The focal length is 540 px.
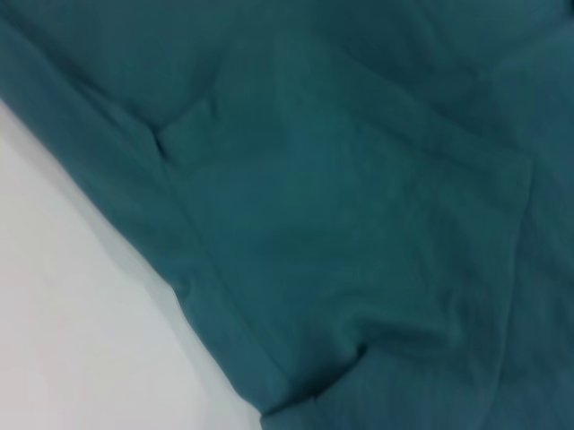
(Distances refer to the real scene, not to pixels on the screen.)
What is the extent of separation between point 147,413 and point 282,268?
0.079 meters

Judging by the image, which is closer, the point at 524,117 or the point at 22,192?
the point at 22,192

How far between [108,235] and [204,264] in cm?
4.7

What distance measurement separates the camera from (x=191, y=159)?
9.47 inches

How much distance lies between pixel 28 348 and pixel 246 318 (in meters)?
0.087

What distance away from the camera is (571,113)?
0.302 metres

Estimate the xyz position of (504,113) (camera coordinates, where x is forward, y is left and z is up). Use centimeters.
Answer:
(29.4, -11.9, 5.6)

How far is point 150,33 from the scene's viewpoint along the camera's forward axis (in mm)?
267

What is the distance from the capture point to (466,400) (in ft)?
0.753

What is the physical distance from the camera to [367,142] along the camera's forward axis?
0.875 ft

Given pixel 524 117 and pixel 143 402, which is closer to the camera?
pixel 143 402

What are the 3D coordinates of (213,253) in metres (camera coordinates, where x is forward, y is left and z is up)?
(0.229, 0.028, -0.015)

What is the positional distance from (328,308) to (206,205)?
0.068 m

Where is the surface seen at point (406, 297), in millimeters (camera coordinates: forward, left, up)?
(243, -56, -35)

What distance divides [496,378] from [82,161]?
20.2 centimetres

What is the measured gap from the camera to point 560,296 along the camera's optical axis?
0.263 m

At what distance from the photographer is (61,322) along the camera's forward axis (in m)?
0.225

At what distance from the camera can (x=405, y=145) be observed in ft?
0.898

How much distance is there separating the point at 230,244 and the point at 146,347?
55 mm

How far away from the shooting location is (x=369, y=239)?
0.252 metres

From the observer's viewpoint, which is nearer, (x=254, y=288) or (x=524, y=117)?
(x=254, y=288)
